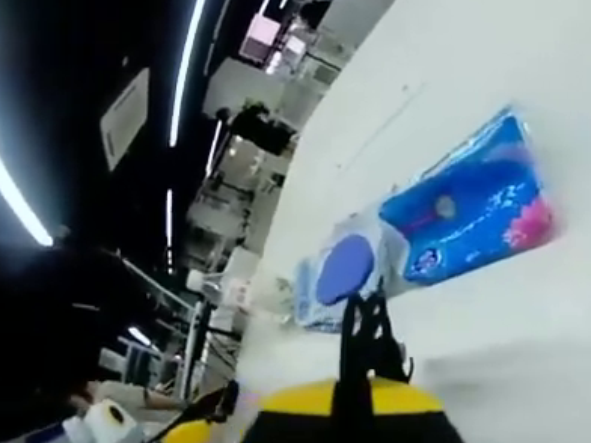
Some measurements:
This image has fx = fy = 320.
As the crow flies, the surface at (219, 68) to the surface at (567, 192) is 5.96 m.
As the crow flies, the surface at (160, 73) to the surface at (248, 330) is 4.21 m.
As the crow flies, the surface at (437, 232) to the blue pack at pixel (472, 214) is 0.03 m.
As the crow flies, the surface at (189, 232) to the surface at (193, 8) is 3.82 m.
The nearer to the camera, of the surface at (437, 232) and the blue pack at pixel (472, 214), is the blue pack at pixel (472, 214).
Out of the surface at (193, 8) and the surface at (567, 192), closest to the camera is the surface at (567, 192).
Relative to the camera, the surface at (189, 232) sits at a depth of 5.67 m.
